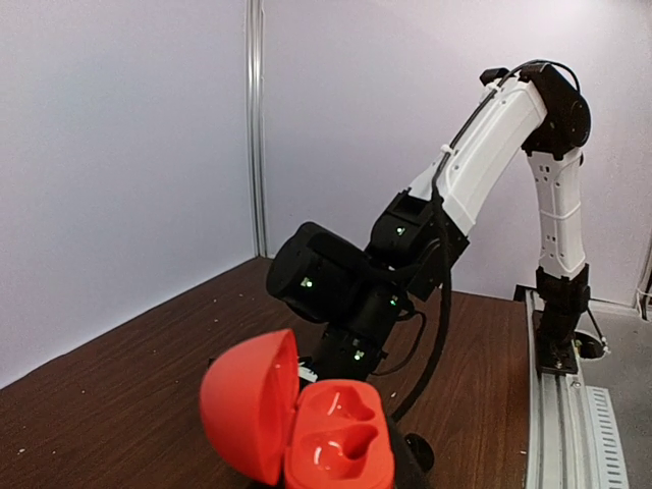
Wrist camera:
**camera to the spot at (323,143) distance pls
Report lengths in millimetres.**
832 mm

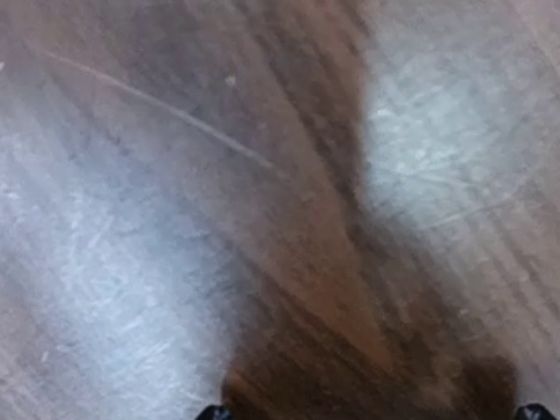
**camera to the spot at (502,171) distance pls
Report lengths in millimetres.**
88 mm

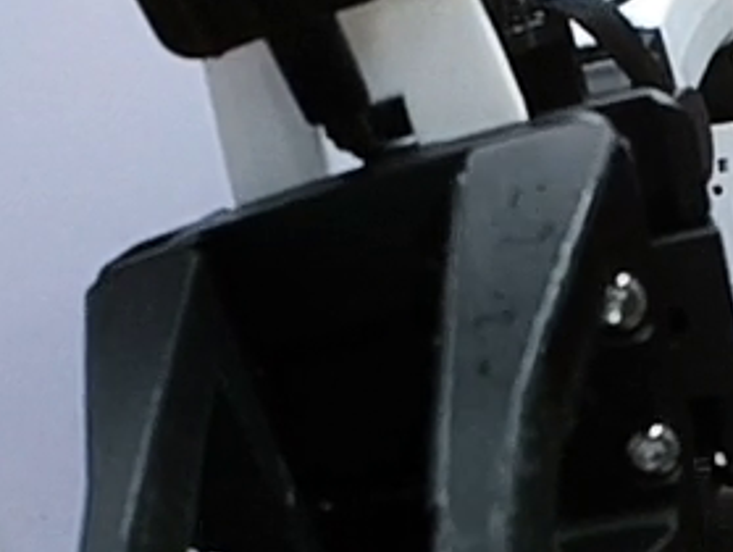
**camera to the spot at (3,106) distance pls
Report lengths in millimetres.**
787 mm

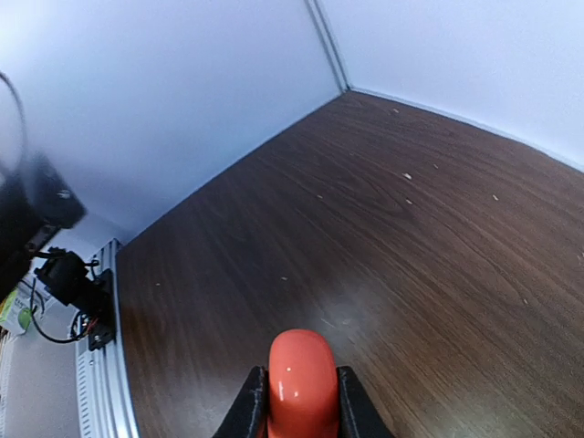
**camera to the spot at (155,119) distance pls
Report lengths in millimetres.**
610 mm

